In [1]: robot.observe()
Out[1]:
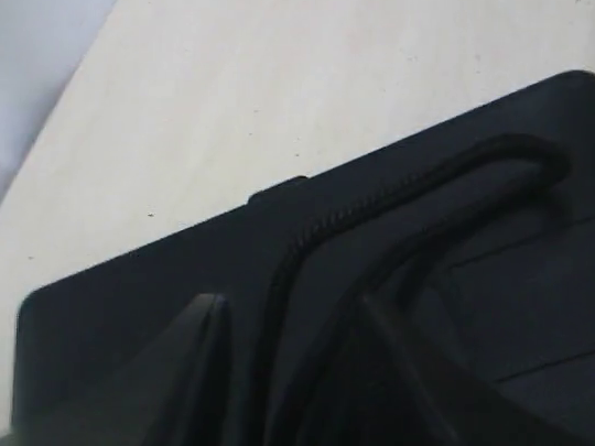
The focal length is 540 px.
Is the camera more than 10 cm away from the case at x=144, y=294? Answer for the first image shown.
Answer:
yep
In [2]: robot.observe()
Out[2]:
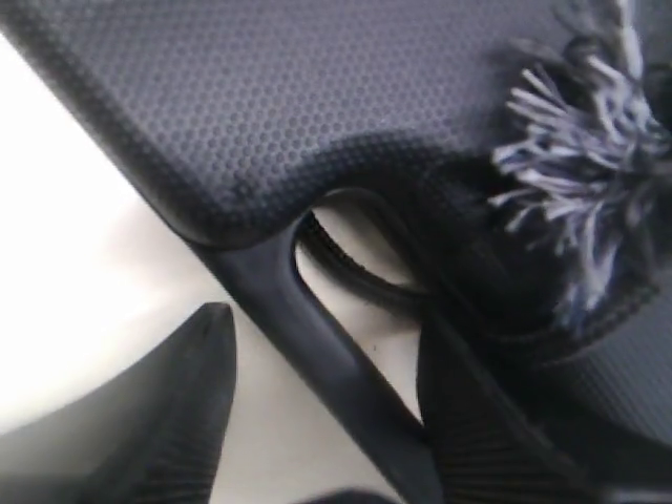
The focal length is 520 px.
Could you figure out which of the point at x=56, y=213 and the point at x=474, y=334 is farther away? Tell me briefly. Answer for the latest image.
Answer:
The point at x=56, y=213 is deeper.
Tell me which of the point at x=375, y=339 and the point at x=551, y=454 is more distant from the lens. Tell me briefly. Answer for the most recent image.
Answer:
The point at x=375, y=339 is the farther one.
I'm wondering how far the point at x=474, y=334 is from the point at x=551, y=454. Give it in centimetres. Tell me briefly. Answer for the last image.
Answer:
It comes to 3.9 cm.
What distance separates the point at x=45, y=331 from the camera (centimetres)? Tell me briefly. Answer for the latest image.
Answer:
The camera is 13.1 cm from the point at x=45, y=331.
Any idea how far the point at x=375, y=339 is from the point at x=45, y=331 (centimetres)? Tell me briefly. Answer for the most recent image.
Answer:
I'd say 8.5 cm.
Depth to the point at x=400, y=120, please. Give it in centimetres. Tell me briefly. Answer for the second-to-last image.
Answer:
Depth: 29.6 cm.
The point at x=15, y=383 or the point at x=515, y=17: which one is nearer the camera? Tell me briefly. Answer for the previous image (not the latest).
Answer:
The point at x=15, y=383 is closer.
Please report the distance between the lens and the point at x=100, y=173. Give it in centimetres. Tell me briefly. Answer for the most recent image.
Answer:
13.3 cm.
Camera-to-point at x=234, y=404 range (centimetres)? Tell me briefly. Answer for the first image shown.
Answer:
Around 19.0 cm.
